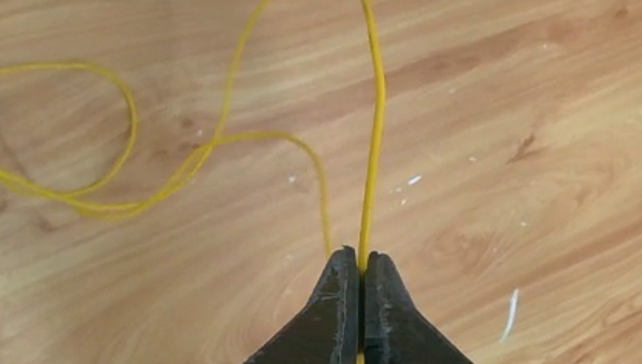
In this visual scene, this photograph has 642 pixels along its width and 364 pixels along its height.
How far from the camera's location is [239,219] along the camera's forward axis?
33.6 centimetres

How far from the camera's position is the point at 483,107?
37.7cm

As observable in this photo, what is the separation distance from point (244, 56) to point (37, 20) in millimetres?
92

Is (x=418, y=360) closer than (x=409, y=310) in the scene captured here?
Yes

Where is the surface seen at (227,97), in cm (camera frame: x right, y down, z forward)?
(-4.5, -4.1, 32.9)

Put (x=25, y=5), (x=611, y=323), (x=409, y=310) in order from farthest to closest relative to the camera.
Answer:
1. (x=611, y=323)
2. (x=25, y=5)
3. (x=409, y=310)

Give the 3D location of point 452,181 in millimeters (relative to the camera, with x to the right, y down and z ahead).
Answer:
(75, 0, 374)

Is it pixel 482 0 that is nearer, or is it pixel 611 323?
pixel 482 0

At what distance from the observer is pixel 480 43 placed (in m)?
0.373

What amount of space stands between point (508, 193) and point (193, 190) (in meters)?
0.182

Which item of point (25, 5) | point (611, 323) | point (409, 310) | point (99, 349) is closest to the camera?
point (409, 310)

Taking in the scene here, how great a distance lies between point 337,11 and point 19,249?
0.616 ft

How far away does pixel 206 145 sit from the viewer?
1.074 ft

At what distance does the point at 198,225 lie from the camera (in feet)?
1.080

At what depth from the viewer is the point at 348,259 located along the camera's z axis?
0.134 meters

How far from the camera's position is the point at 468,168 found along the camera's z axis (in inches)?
14.84

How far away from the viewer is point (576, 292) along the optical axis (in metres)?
0.411

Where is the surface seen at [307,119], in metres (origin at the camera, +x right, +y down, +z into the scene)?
(-0.006, -0.032, 0.343)

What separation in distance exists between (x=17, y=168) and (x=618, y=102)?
34.1cm

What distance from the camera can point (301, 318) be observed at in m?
0.104

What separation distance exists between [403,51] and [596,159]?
0.487ft

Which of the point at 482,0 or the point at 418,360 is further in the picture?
the point at 482,0

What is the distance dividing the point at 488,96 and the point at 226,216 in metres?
0.163
